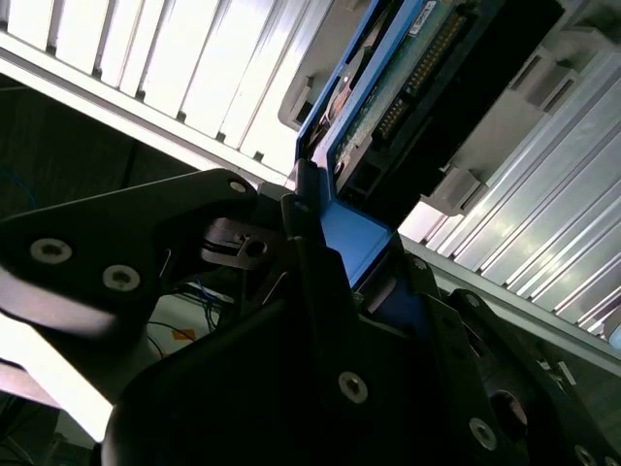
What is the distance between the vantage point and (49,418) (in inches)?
72.11

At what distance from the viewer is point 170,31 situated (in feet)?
1.049

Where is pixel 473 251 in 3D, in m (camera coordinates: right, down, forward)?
(0.181, 0.023, 0.422)

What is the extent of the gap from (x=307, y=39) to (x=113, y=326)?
1.020 ft

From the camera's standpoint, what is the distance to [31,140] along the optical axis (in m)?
1.242

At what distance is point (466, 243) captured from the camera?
41.7cm

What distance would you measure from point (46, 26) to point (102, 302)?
365mm

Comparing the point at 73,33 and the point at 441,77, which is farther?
the point at 73,33

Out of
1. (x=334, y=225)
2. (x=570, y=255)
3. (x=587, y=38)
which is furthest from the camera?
(x=570, y=255)

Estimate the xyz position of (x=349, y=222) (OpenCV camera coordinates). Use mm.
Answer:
(14, -3, 134)

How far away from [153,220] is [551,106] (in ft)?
1.123

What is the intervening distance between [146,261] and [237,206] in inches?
1.45

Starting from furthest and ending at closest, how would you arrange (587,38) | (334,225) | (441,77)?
1. (587,38)
2. (334,225)
3. (441,77)

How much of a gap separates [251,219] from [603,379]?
2.293 metres

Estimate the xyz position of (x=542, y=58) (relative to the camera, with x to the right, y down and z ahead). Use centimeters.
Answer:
(18.5, -13.6, 30.1)

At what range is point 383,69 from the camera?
0.148 metres

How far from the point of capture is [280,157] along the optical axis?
1.227 ft

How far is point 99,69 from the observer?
34.0 cm

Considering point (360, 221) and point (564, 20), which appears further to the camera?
point (564, 20)

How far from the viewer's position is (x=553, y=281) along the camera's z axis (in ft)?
1.441

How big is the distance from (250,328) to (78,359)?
3.0 cm

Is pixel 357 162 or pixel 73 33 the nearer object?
pixel 357 162

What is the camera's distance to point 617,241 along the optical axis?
411mm
